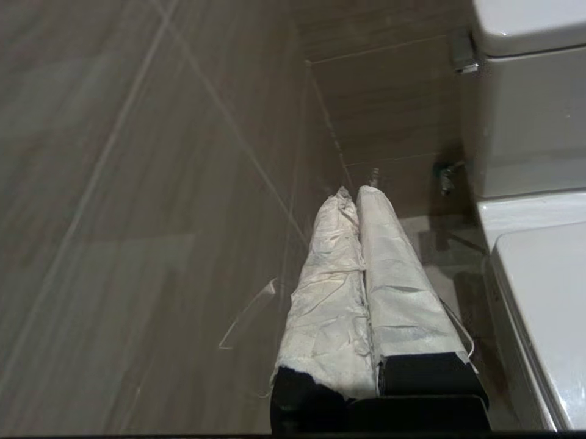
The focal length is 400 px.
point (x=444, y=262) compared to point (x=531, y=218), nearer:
Point (x=531, y=218).
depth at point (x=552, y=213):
0.581 m.
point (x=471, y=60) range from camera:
0.445 m.
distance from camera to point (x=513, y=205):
0.602 m.
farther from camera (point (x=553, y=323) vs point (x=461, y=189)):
Point (x=461, y=189).
